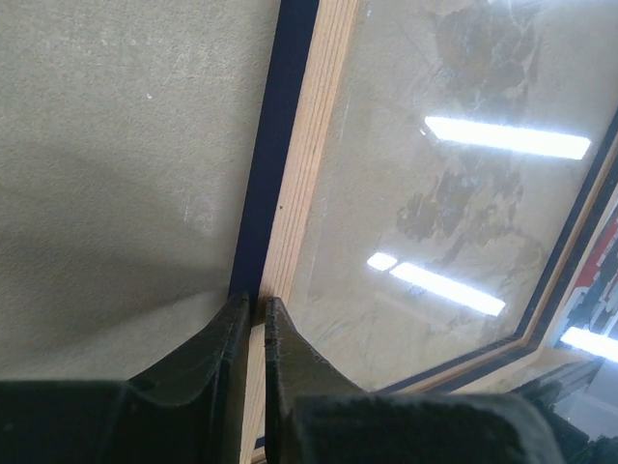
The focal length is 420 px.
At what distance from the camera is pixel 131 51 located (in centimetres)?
10.6

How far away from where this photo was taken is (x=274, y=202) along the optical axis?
0.139 m

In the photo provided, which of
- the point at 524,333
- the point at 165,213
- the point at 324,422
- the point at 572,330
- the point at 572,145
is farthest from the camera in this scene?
the point at 572,330

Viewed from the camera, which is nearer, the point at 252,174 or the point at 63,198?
the point at 63,198

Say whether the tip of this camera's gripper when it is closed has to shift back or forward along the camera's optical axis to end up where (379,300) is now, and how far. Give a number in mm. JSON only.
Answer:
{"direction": "forward", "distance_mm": 80}

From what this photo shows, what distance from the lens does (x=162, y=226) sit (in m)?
0.131

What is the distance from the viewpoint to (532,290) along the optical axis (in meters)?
0.376

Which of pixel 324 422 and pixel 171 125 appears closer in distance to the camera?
pixel 324 422

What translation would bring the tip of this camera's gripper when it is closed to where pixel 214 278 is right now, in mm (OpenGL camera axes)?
(-16, 8, -4)

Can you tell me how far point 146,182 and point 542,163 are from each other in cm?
26.3

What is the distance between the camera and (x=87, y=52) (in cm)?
10.0

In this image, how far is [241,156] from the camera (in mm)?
139

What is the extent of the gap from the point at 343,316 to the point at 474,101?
12.5cm

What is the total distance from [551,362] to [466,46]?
0.442m

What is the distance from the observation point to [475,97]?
0.210m

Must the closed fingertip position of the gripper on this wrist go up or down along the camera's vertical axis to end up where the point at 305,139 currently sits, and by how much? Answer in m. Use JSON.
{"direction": "up", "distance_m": 0.056}

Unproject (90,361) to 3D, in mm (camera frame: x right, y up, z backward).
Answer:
(-73, -43, -132)

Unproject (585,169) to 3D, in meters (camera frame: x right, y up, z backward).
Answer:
(0.216, 0.049, -0.338)

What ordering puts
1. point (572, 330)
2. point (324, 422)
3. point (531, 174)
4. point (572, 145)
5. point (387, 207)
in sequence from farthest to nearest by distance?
point (572, 330) > point (572, 145) > point (531, 174) > point (387, 207) > point (324, 422)

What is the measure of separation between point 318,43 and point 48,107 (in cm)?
7.9

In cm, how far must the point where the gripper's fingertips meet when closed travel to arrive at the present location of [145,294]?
3.9

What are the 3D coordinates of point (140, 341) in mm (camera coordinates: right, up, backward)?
(-60, -39, -142)

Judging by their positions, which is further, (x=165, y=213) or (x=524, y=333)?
(x=524, y=333)

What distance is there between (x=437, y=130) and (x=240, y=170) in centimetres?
10.7

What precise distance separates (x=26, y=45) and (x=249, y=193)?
7.6 cm

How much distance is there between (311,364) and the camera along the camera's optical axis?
0.085m

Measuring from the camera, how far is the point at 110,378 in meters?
0.140
